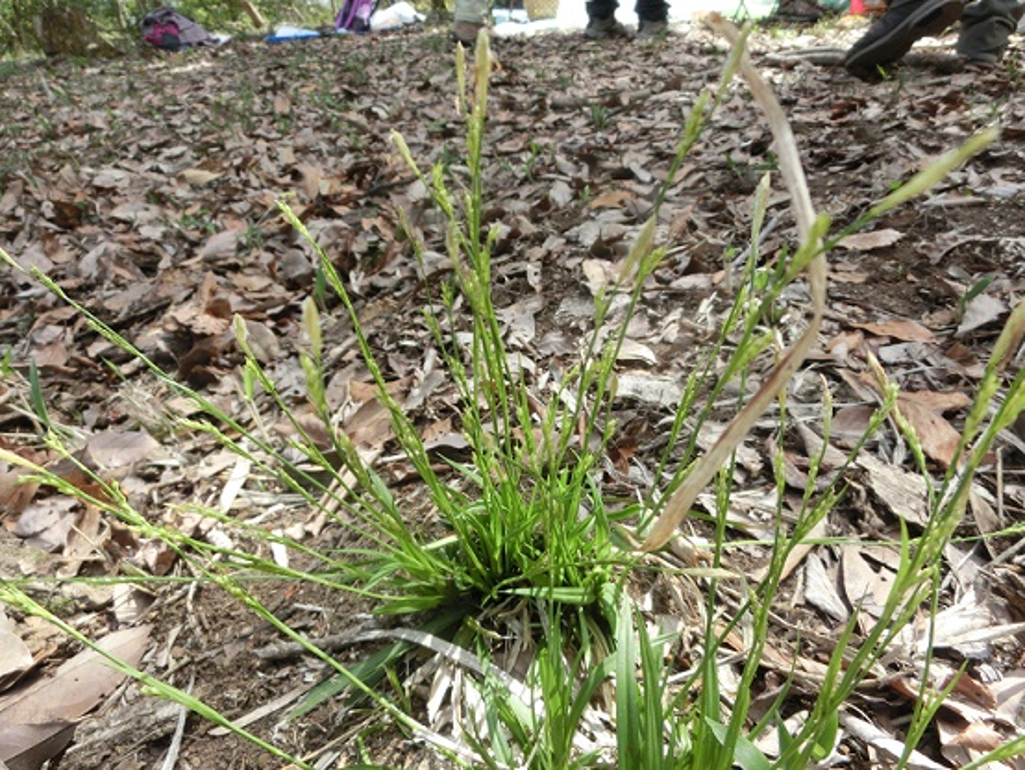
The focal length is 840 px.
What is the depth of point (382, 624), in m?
0.486
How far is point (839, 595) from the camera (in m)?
0.485
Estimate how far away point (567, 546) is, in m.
0.457
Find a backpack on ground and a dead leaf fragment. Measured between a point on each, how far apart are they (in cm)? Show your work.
Backpack on ground: pixel (172, 30), depth ≈ 270.9 cm
Dead leaf fragment: pixel (872, 239), depth ≈ 72.7 cm
Difference across the image ≈ 174.0 cm
Depth difference = 270.9 - 72.7 = 198.2 cm
Total distance = sqrt(difference across the image^2 + depth difference^2) = sqrt(174.0^2 + 198.2^2) = 263.7 cm
